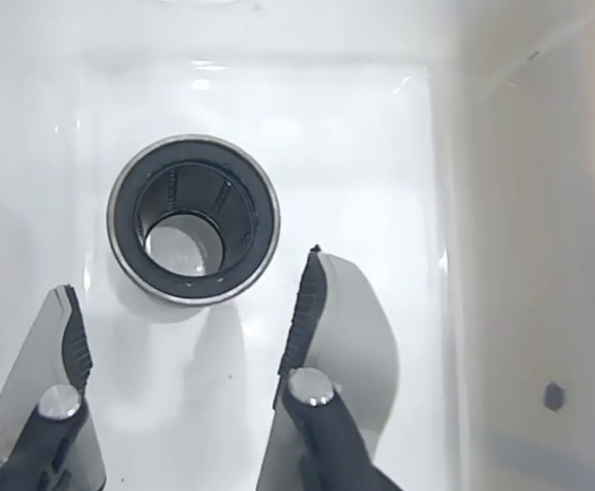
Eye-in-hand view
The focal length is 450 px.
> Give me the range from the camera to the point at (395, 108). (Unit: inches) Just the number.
9.1
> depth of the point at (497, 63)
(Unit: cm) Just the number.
20.2
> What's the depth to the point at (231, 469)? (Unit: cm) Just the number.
18.7
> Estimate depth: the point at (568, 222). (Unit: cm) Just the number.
17.0
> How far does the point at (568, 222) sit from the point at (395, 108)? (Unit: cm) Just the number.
9.5
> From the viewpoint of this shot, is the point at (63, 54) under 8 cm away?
No
